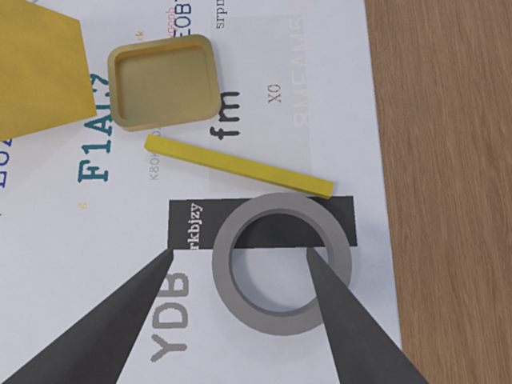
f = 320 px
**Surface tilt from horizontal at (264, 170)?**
0 deg.

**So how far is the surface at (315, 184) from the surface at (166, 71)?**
6.6 inches.

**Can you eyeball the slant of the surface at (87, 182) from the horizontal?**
0 deg.

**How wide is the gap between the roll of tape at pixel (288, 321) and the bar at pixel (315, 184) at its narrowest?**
0.3 inches.

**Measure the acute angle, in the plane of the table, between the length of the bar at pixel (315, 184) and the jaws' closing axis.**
16 deg.

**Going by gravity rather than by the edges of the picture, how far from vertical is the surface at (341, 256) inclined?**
90 deg.

